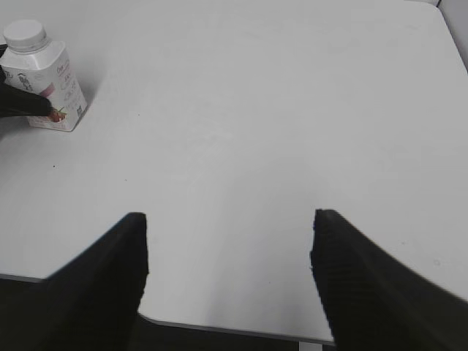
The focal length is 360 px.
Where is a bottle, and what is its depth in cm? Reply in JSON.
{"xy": [34, 62], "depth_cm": 37.7}
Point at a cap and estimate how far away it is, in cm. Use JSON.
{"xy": [25, 36], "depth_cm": 36.7}
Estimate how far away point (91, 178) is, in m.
0.412
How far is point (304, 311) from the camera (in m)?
0.335
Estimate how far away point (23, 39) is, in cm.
36.4
